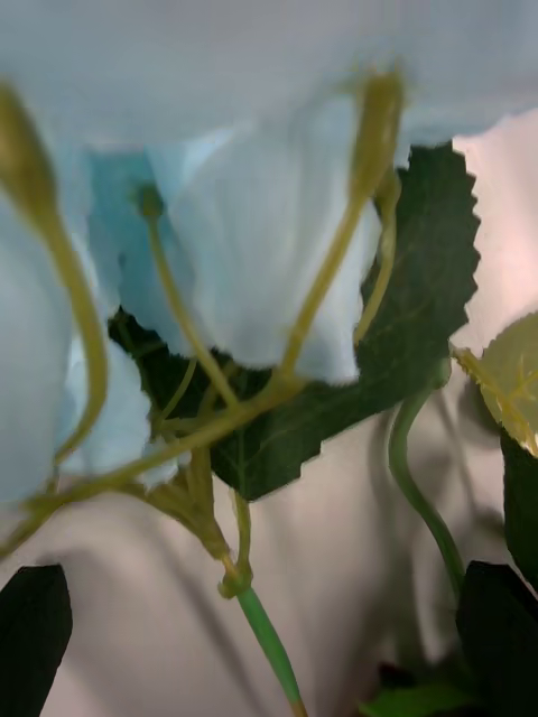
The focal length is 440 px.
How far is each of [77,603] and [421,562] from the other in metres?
0.09

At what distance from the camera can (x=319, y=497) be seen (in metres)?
0.12

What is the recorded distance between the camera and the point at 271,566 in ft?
0.38

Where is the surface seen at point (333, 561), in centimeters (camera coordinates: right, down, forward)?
(1.8, 5.5, 11.8)

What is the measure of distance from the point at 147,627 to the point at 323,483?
0.187 ft

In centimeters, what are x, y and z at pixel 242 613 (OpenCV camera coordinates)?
(-0.6, 6.7, 11.4)

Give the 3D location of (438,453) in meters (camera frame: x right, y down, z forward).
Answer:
(0.048, 0.026, 0.122)

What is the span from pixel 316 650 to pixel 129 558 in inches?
2.26

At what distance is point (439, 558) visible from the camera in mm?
125

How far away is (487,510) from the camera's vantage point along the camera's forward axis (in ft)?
0.42

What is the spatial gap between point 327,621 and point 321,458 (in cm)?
4.5

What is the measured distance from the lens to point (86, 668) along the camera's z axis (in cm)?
10.7

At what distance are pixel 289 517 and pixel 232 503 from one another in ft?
0.05

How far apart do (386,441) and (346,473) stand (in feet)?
0.04

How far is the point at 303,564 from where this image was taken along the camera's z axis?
116 mm

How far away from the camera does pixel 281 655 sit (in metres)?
0.12

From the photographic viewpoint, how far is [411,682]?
125mm

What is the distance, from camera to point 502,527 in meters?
0.13
